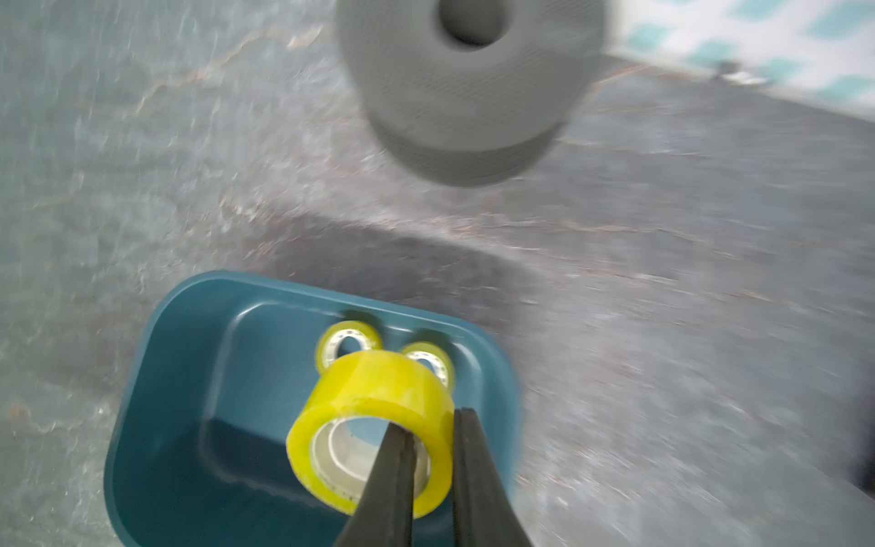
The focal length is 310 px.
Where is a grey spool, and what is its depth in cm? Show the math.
Pixel: (472, 74)
Edges: (360, 92), (583, 92)
Apparent size = 583 − 360 = 223 px
Real size ≈ 15.4 cm
Distance = focal length × real size / apparent size = 310 × 15.4 / 223 = 21.4 cm
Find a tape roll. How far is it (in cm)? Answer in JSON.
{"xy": [375, 384], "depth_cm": 8.2}
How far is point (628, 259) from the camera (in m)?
0.258
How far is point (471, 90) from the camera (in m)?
0.213
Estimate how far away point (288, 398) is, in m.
0.249
